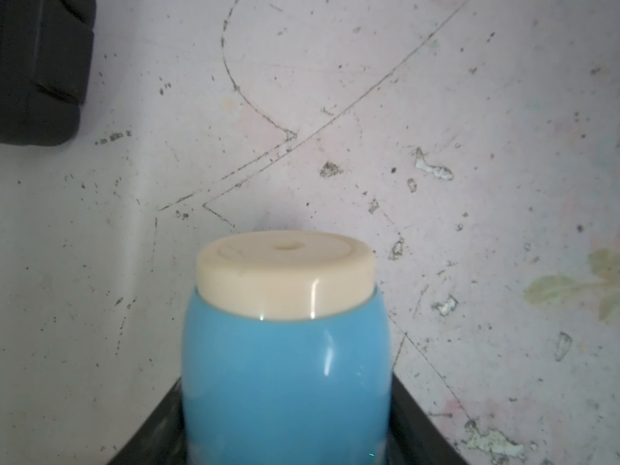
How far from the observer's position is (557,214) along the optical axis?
0.452 feet

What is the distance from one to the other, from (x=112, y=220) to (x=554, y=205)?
220 millimetres

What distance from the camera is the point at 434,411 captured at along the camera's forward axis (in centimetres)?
15.1

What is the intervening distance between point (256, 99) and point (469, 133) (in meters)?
0.102

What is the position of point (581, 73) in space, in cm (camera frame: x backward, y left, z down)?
(-12.9, -12.2, -6.8)

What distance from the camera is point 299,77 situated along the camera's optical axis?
12.2 cm

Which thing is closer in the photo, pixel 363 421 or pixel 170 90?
pixel 363 421

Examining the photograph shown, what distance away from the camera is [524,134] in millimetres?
131

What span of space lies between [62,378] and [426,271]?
0.209 m

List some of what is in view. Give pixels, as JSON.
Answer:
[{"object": "pencil sharpener", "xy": [285, 362]}]

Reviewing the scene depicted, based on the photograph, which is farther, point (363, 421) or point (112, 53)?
point (112, 53)

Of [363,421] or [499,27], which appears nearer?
[363,421]

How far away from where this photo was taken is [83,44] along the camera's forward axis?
103 millimetres

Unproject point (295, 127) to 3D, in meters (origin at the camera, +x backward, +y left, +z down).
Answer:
(-0.125, 0.007, -0.048)

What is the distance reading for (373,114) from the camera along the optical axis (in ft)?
0.414

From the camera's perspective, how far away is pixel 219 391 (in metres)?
0.056

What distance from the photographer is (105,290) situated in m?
0.132

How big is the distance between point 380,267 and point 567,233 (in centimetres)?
9.1
